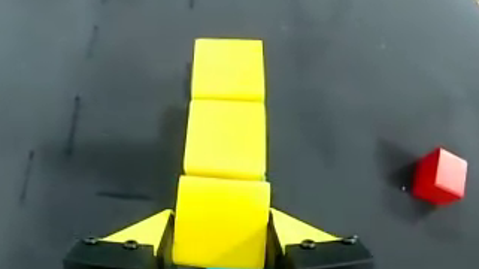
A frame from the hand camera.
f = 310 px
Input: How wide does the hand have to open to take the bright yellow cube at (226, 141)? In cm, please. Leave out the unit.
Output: 3.1
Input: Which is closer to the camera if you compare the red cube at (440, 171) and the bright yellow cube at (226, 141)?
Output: bright yellow cube
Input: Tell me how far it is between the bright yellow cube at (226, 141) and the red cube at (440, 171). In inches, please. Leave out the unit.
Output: 6.5
